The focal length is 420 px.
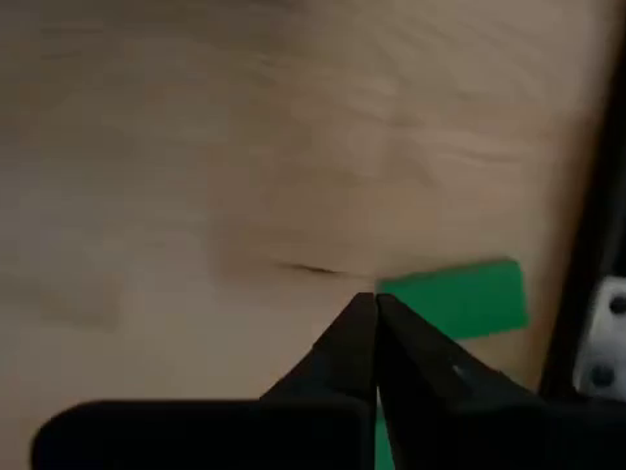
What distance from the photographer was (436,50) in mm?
181

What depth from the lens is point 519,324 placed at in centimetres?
18.1

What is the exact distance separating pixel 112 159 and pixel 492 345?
0.624 ft

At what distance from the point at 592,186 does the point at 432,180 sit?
0.242 feet

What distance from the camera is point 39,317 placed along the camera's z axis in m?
0.20

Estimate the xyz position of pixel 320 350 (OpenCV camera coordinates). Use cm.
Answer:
(0.1, 2.0, 7.2)

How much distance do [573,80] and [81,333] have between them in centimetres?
24.8

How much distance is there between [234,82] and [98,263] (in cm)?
10.0

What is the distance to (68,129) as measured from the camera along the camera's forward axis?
188mm

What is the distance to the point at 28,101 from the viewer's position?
0.612 ft

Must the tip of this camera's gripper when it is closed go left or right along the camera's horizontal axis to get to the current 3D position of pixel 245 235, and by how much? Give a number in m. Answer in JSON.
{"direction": "left", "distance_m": 0.046}

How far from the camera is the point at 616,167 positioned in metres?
0.17

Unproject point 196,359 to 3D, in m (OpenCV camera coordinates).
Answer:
(-0.053, 0.057, 0.196)

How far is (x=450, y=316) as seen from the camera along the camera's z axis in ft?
0.59

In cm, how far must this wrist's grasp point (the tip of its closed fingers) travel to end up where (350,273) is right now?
8.3

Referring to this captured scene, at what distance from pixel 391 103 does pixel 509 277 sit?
0.09m

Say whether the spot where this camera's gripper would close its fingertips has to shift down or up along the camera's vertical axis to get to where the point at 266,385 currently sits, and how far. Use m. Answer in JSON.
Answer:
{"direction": "down", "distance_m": 0.051}

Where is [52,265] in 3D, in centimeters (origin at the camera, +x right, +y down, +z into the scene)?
(-11.6, 1.4, 19.4)

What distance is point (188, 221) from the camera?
0.19 meters

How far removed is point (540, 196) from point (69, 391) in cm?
23.3

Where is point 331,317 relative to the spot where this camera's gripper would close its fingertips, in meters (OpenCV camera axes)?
(-0.007, 0.019, 0.085)

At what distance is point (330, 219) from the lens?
0.19 metres
